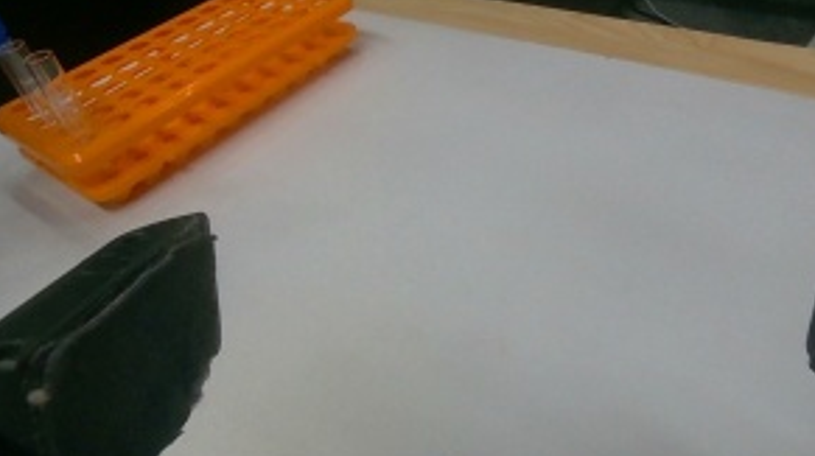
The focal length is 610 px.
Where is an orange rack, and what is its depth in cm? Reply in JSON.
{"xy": [180, 85], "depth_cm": 40.3}
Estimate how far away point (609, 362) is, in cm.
24.9
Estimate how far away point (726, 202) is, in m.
0.31
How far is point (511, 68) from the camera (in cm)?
44.2
